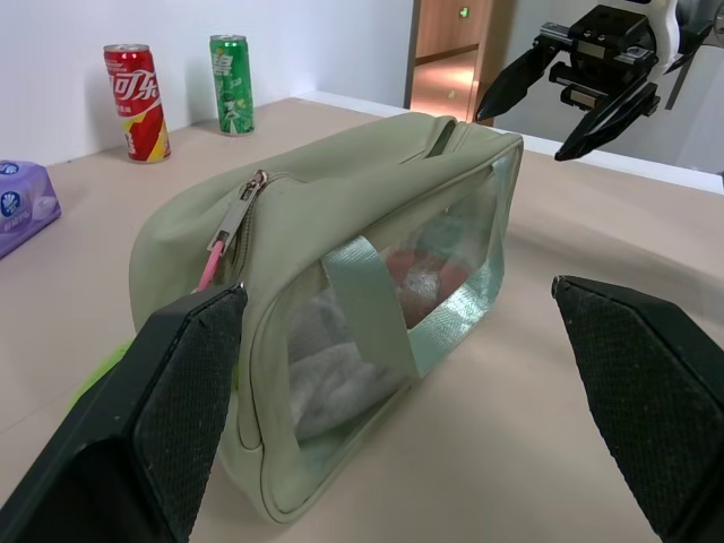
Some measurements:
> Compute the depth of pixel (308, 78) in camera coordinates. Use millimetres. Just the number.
988
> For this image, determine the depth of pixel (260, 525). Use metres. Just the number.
0.216
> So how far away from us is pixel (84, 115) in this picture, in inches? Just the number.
24.2
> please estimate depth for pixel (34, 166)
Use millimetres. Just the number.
448
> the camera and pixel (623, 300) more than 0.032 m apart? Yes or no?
yes
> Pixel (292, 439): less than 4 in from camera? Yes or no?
no
